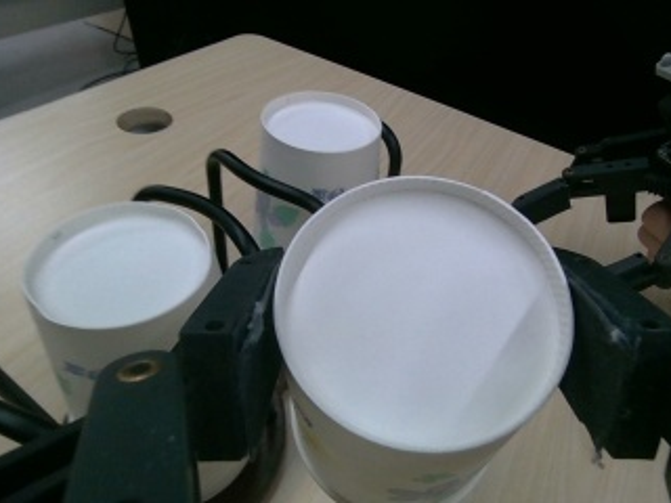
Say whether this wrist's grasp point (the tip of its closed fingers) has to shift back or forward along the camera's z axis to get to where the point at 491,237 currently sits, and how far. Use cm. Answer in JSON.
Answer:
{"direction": "back", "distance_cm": 3.2}

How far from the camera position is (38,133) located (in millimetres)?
417

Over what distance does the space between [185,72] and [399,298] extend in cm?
52.7

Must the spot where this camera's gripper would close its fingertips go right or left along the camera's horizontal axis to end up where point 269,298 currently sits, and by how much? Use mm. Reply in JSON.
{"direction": "left", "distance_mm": 29}

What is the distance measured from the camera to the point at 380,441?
0.218 ft

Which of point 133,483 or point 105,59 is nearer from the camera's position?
point 133,483

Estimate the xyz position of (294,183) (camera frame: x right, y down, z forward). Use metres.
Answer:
(-0.017, -0.029, 0.195)

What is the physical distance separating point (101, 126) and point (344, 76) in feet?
0.920

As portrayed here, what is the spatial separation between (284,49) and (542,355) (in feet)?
1.997

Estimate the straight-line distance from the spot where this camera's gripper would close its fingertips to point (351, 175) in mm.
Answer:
90

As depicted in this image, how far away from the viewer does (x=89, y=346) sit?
0.131 m

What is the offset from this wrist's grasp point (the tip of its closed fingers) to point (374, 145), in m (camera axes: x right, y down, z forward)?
(-0.001, -0.053, 0.083)

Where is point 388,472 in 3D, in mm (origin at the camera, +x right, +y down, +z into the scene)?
(9, 37, 75)

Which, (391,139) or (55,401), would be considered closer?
(391,139)

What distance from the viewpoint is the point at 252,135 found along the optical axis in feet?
1.464

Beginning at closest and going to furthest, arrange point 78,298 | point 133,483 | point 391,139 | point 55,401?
point 133,483 < point 78,298 < point 391,139 < point 55,401

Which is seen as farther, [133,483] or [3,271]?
[3,271]

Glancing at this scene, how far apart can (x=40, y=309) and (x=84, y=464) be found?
96 millimetres

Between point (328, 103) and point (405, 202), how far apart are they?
15.0 centimetres

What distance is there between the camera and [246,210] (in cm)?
36.8

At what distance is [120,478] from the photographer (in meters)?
0.049

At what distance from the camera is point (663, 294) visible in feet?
1.132

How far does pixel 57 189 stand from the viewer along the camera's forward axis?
0.366 m

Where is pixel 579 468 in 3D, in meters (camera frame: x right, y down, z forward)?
(0.137, 0.121, 0.244)

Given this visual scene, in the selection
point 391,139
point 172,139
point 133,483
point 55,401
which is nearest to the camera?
point 133,483

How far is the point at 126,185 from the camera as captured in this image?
37.6cm

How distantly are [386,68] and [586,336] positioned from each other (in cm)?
85.8
